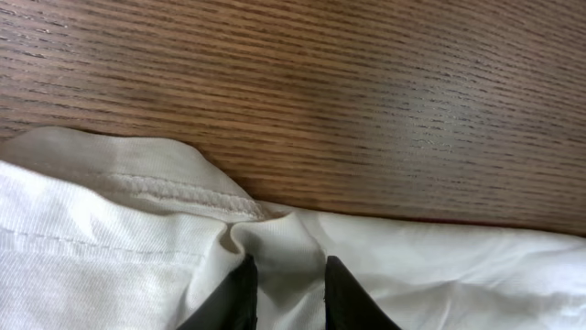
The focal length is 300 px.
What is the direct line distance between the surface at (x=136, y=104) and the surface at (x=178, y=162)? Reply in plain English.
The real-world distance between the surface at (x=136, y=104) and the surface at (x=178, y=162) is approximately 21 millimetres.
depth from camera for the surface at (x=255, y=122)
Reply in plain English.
Measured from the camera, the surface at (x=255, y=122) is 97 millimetres away.
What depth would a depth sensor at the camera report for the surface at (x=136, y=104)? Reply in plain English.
The camera is separated from the surface at (x=136, y=104) by 86 millimetres.
